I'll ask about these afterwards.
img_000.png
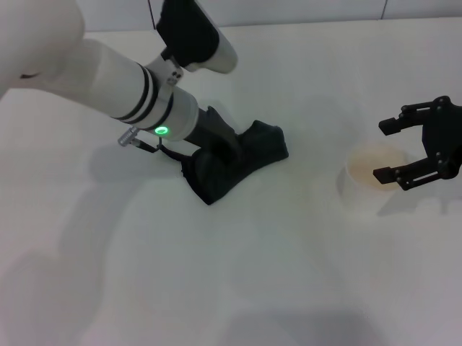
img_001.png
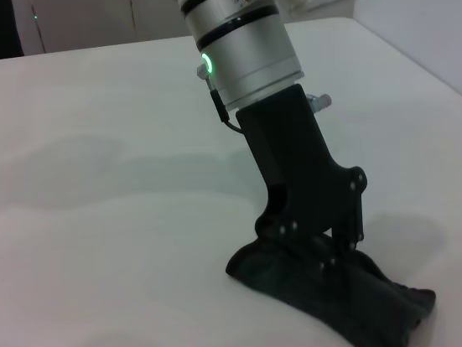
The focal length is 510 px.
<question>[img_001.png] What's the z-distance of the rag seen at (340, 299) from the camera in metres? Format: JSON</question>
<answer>{"value_m": 0.350}</answer>
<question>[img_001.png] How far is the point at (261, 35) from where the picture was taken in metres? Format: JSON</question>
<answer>{"value_m": 0.322}</answer>
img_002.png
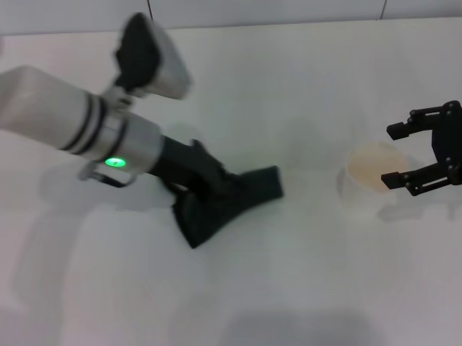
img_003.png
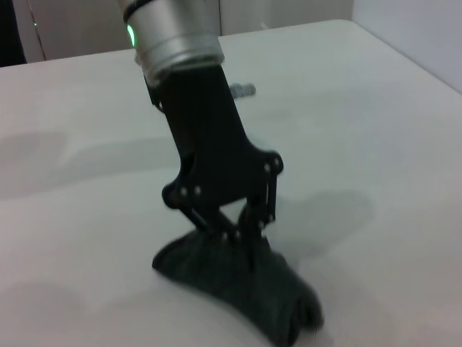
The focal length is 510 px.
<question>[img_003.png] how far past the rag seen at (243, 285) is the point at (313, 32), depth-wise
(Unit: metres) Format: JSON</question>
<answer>{"value_m": 0.423}</answer>
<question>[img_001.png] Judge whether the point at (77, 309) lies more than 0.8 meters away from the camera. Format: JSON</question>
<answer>{"value": false}</answer>
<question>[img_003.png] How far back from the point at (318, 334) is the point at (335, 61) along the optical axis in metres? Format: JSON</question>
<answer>{"value_m": 0.346}</answer>
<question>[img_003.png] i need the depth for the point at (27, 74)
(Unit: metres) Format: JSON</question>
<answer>{"value_m": 0.695}</answer>
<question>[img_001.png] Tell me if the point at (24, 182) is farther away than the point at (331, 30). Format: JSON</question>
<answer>{"value": false}</answer>
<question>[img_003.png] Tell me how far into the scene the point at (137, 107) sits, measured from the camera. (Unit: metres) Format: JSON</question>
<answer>{"value_m": 0.619}</answer>
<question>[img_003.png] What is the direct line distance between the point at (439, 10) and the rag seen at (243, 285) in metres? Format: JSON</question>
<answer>{"value_m": 0.455}</answer>
